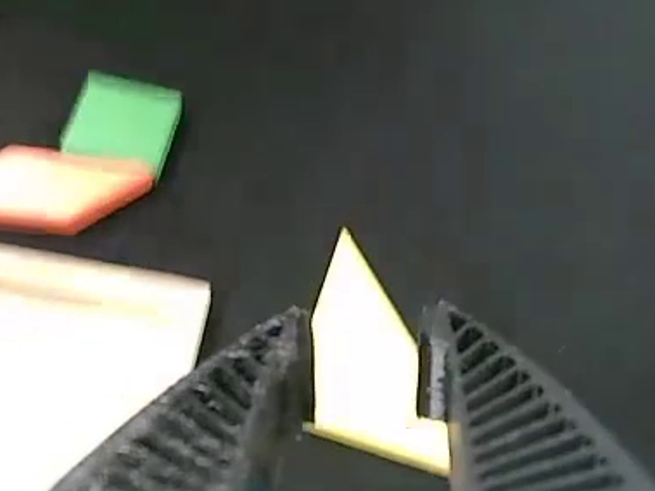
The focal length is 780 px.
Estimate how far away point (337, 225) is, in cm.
28.5
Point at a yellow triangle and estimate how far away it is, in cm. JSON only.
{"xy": [365, 350], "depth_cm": 26.3}
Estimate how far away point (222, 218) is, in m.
0.28
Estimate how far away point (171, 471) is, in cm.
8.9
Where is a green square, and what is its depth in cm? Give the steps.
Location: (123, 120)
Edge pixels: (75, 108), (171, 135)
Size in pixels = sqrt((171 - 75)**2 + (135 - 108)**2) = 100 px
Physical size ~ 3.7 cm
Distance = focal length * physical size / size in pixels = 780 * 3.7 / 100 = 28.9 cm
